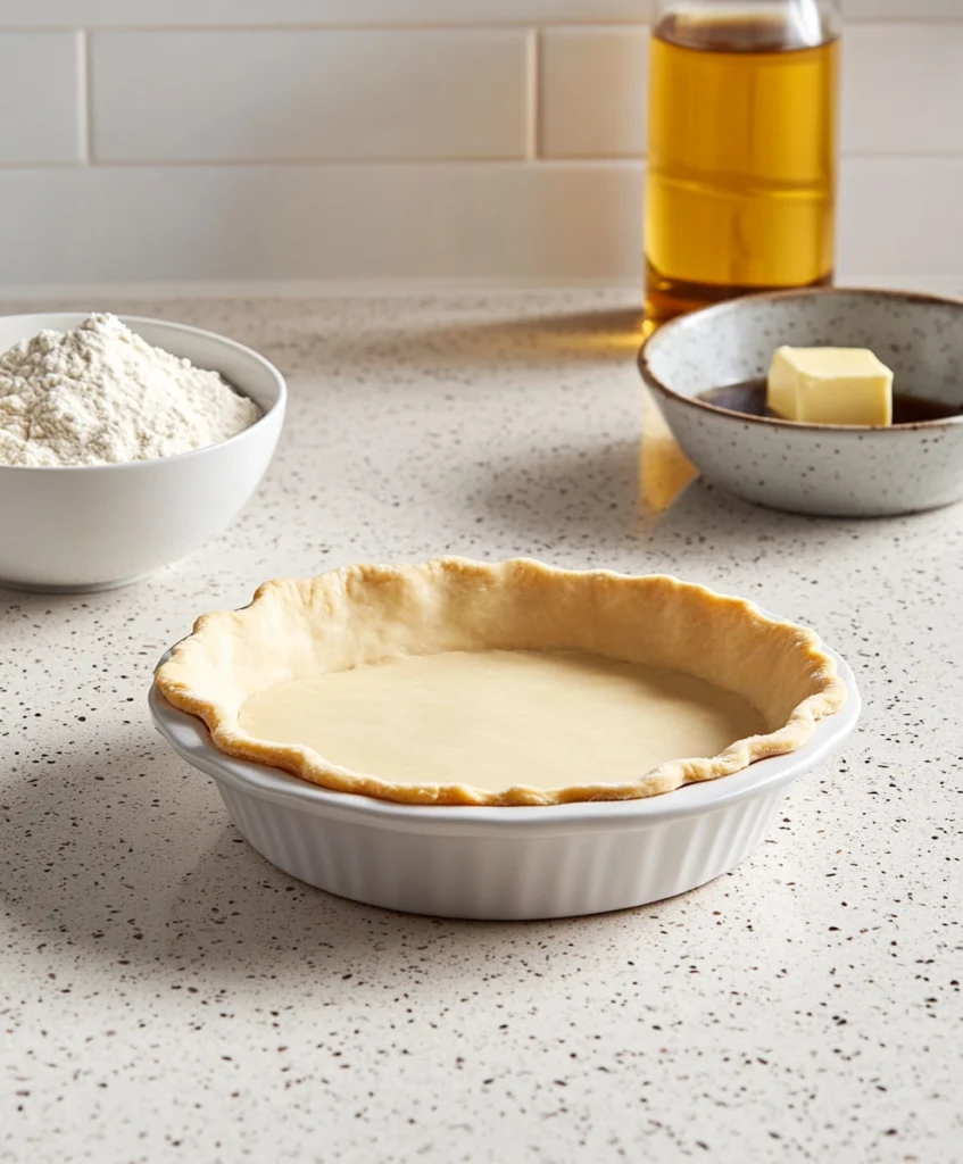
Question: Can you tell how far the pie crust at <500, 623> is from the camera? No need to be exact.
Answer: approximately 0.93 metres

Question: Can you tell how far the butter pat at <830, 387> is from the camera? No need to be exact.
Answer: approximately 1.12 metres

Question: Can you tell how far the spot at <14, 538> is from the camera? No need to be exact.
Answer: approximately 0.98 metres

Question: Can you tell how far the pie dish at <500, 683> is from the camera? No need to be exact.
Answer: approximately 0.89 metres

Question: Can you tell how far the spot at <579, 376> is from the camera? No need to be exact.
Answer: approximately 1.31 metres

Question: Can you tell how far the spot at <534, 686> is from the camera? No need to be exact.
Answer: approximately 0.89 metres

